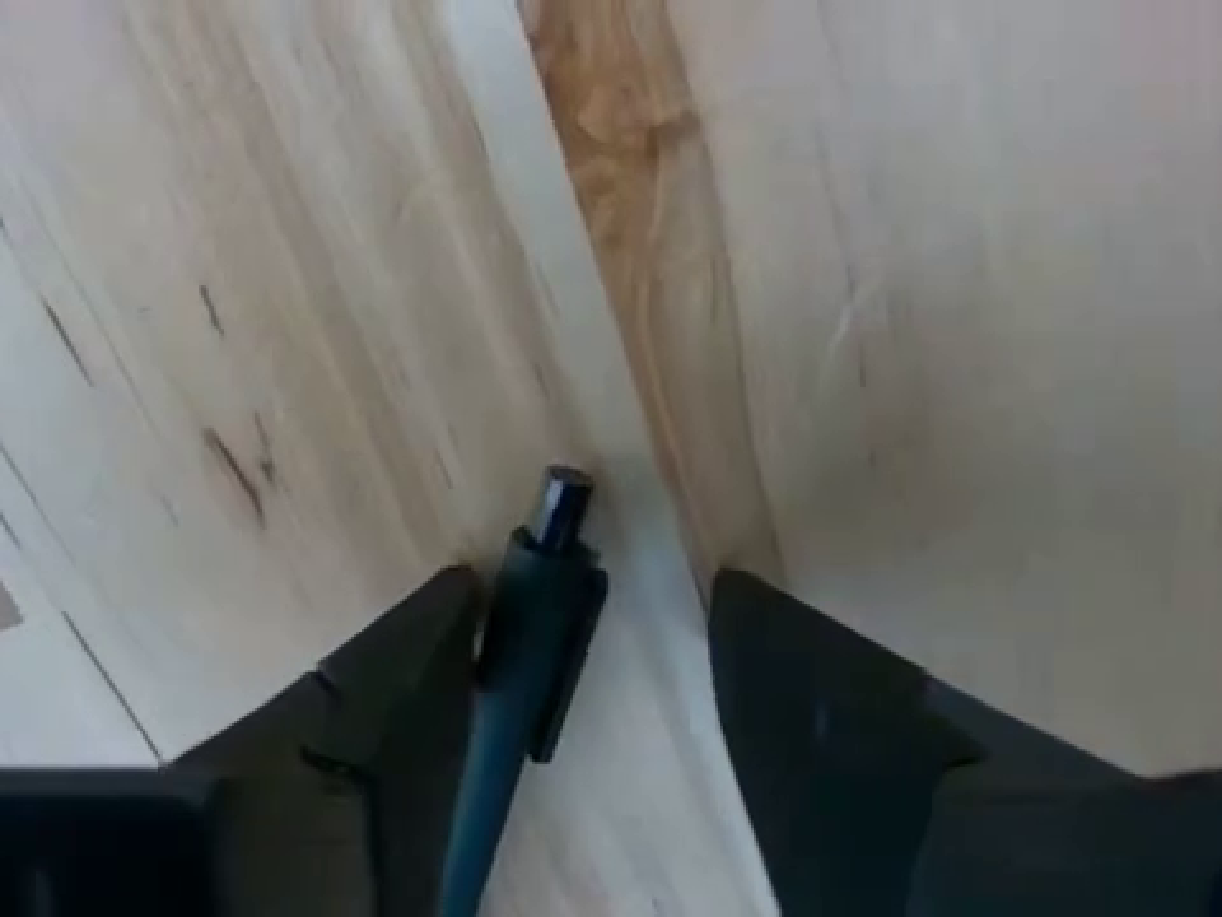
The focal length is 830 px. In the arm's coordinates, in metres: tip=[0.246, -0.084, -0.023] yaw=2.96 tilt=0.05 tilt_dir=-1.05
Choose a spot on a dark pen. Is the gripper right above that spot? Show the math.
Dark pen: at (533, 635)
Going straight down, the gripper lands at: (606, 610)
Error right in the image ≈ -0.010 m
Error up in the image ≈ 0.002 m
Image right, in the arm's axes = (cos(yaw), sin(yaw)) = (cos(2.96), sin(2.96)) = (-0.984, 0.181)
Image up, in the arm's axes = (-sin(yaw), cos(yaw)) = (-0.181, -0.984)
Move = error right * image right + error up * image up = -0.010 * (-0.984, 0.181) + 0.002 * (-0.181, -0.984) = (0.009, -0.004) m
Target = tip + move = (0.246, -0.084) + (0.009, -0.004) = (0.255, -0.088) m
Distance to move = sqrt(0.009^2 + (-0.004)^2) = 0.010 m
Lined up (within 0.02 m)? 0.010 < 0.02, so yes
